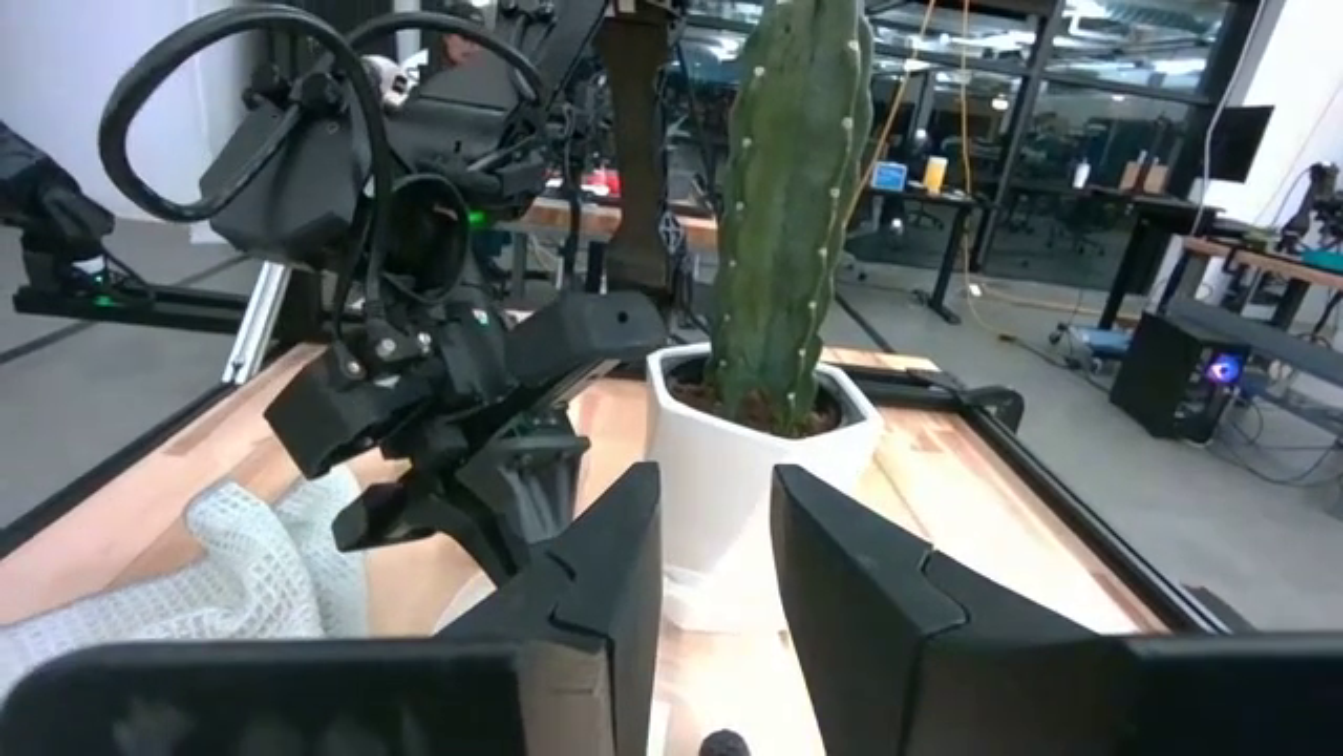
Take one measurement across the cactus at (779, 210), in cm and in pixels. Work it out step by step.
Real size ≈ 6.3 cm
Edge pixels: (724, 201), (844, 222)
Size in the image = √((844 - 724)² + (222 - 201)²) = 122 px
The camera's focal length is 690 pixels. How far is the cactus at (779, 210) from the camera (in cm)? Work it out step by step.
Distance = focal length × real size / size in the image = 690 × 6.3 / 122 = 35.6 cm
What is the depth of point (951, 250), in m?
4.656
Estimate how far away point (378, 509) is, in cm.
31.0
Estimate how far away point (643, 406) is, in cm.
68.8
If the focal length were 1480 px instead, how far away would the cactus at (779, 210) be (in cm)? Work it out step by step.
Distance = focal length × real size / size in the image = 1480 × 6.3 / 122 = 76.4 cm
